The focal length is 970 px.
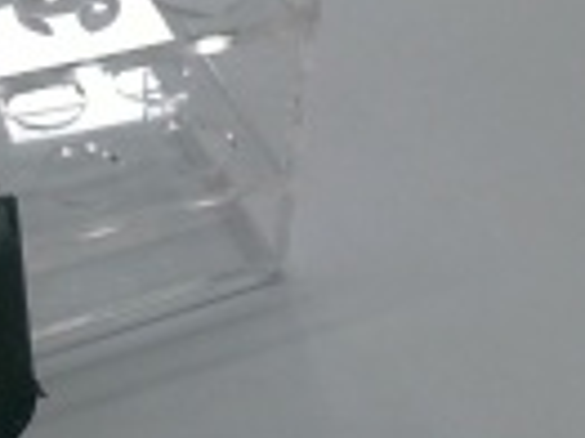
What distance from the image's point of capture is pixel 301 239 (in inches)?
9.14

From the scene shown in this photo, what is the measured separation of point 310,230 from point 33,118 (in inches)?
3.41

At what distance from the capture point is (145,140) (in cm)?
18.2

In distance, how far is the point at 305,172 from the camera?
24.9 centimetres

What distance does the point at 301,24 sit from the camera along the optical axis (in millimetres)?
171

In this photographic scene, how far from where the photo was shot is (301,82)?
0.595ft

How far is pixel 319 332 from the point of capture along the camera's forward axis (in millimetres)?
212

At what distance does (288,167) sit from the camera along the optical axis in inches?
7.81

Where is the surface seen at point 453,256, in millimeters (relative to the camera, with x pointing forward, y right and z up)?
(232, 38, -9)

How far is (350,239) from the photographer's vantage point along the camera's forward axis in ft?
0.766

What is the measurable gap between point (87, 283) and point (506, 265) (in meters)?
0.098

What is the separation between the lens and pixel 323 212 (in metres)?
0.239

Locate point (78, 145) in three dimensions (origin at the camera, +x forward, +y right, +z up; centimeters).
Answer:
(17.6, -3.9, 1.3)

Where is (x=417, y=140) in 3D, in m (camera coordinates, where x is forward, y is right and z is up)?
(0.261, 0.034, 0.021)
